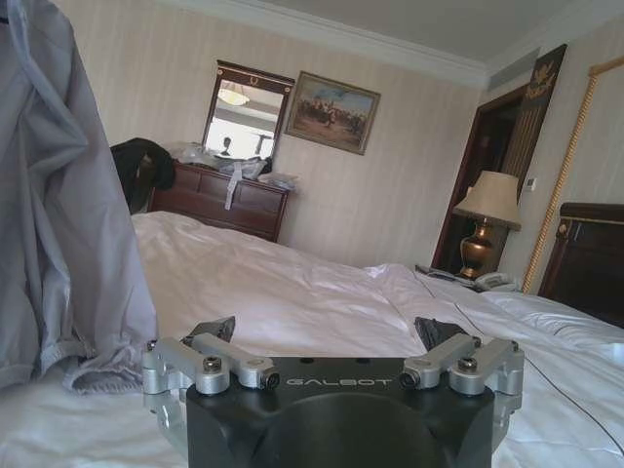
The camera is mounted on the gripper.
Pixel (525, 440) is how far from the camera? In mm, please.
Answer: Close to 523 mm.
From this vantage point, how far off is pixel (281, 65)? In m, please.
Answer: About 3.685 m.
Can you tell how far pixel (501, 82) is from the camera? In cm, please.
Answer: Looks like 335.8 cm.
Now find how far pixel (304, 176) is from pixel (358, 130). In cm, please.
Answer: Best guess: 70.1 cm.
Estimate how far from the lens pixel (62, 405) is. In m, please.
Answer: The camera is 0.423 m from pixel (62, 405).
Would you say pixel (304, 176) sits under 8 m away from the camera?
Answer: Yes
